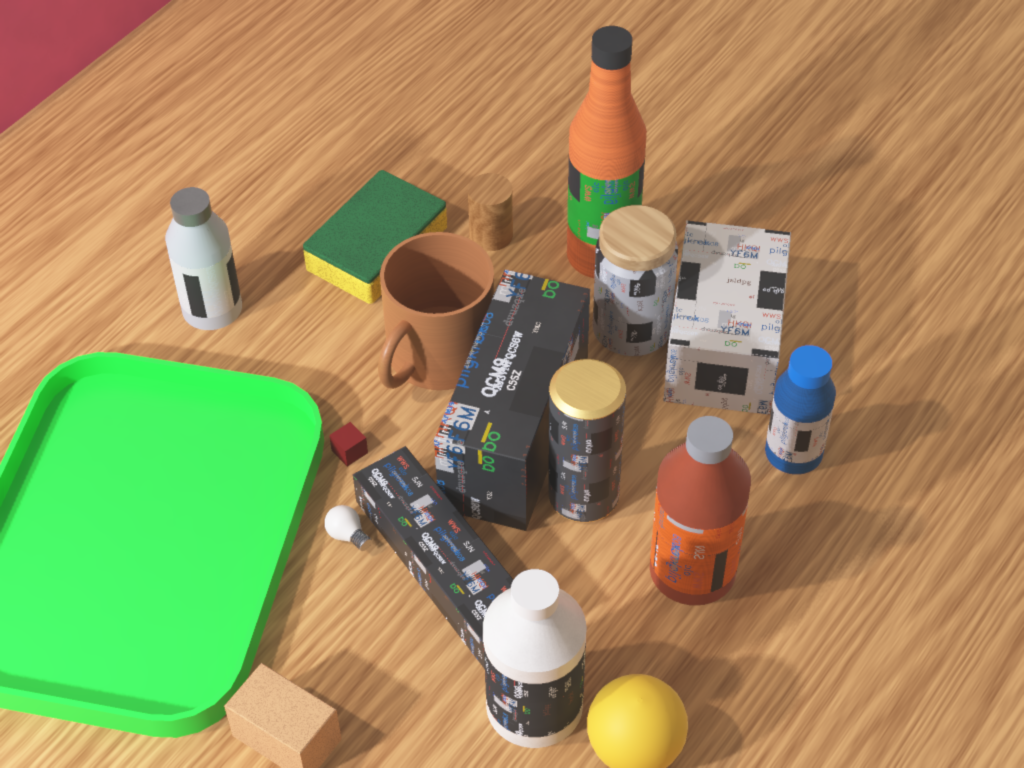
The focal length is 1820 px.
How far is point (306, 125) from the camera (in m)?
1.61
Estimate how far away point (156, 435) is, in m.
1.40
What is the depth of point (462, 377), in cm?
131.9
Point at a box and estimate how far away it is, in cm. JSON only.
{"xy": [433, 542], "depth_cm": 129.3}
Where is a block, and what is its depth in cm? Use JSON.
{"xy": [348, 444], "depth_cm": 136.8}
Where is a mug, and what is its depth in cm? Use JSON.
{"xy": [432, 288], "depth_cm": 145.6}
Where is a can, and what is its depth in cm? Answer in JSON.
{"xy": [585, 439], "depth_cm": 126.1}
